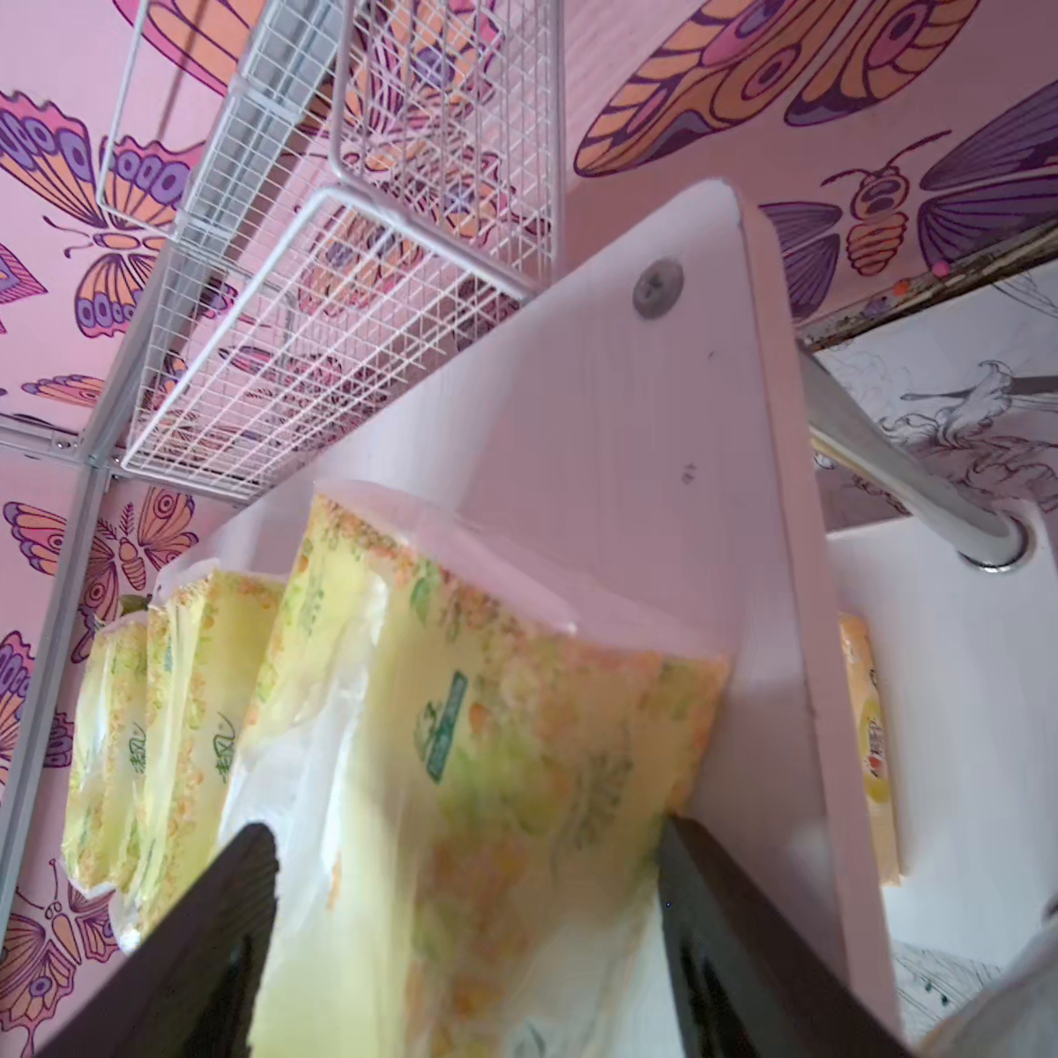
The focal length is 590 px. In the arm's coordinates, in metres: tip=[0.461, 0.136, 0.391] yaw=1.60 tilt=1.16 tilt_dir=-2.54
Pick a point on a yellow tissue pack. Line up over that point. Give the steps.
Yellow tissue pack: pixel (461, 945)
Where the gripper would land: (471, 857)
Offset right in the image ≈ 0.002 m
Offset up in the image ≈ -0.011 m
Image right, in the arm's axes = (cos(yaw), sin(yaw)) = (cos(1.60), sin(1.60)) = (-0.029, 1.000)
Image up, in the arm's axes = (-sin(yaw), cos(yaw)) = (-1.000, -0.029)
Move = offset right × image right + offset up × image up = 0.002 × (-0.029, 1.000) + (-0.011) × (-1.000, -0.029) = (0.011, 0.002) m
Goal = tip + move = (0.461, 0.136) + (0.011, 0.002) = (0.472, 0.138) m
Distance to move = √(0.011² + 0.002²) = 0.011 m
Lined up to begin with (within 0.02 m)? 0.011 < 0.02, so yes
